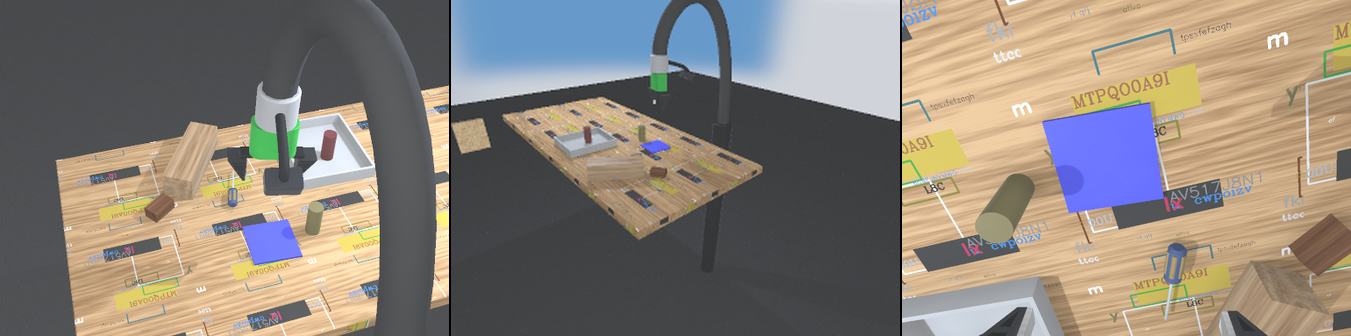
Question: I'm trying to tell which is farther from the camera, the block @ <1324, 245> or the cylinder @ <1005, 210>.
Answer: The block.

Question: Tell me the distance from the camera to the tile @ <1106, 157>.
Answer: 10.7 inches.

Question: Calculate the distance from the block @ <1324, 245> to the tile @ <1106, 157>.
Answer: 8.5 inches.

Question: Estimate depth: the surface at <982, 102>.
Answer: 10.0 inches.

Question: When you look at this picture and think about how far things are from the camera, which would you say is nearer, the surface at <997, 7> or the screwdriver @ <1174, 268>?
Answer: The surface at <997, 7>.

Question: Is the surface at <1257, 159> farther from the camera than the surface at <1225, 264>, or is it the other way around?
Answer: The surface at <1225, 264>.

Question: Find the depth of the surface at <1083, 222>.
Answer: 12.0 inches.

